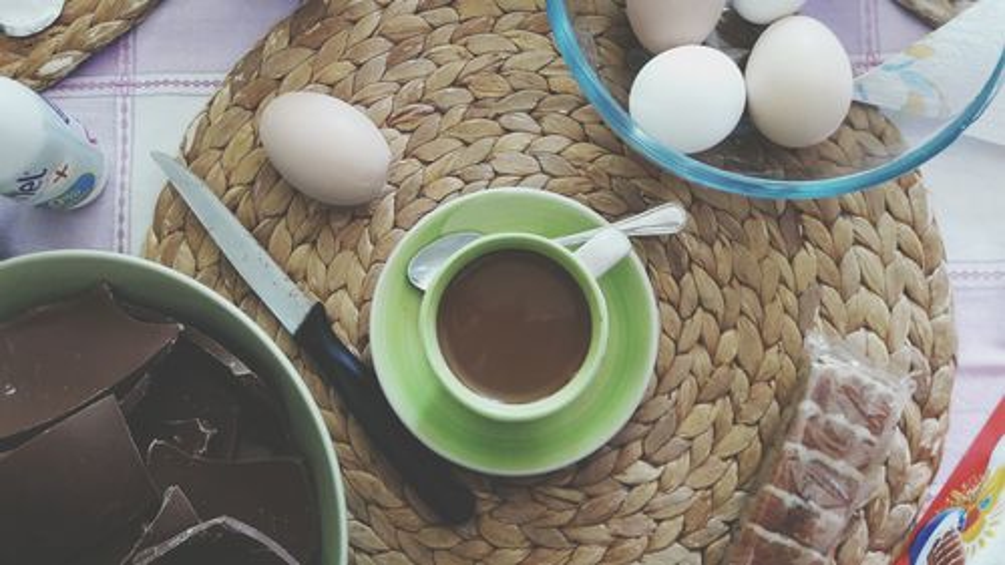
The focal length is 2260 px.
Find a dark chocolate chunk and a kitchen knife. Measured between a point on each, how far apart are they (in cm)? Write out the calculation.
Dark chocolate chunk: pixel (246, 493), depth ≈ 89.3 cm
Kitchen knife: pixel (326, 350), depth ≈ 97.5 cm
Gap across the image ≈ 6.0 cm
Depth gap = 97.5 - 89.3 = 8.2 cm
Straight-line distance = √(gap across the image² + depth gap²) = √(6.0² + 8.2²) = 10.2 cm
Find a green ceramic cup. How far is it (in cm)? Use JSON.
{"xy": [589, 288], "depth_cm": 94.8}
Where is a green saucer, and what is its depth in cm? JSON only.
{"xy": [467, 423], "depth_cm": 97.5}
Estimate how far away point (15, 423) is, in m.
0.88
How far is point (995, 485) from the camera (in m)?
0.99
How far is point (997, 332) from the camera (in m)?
1.03
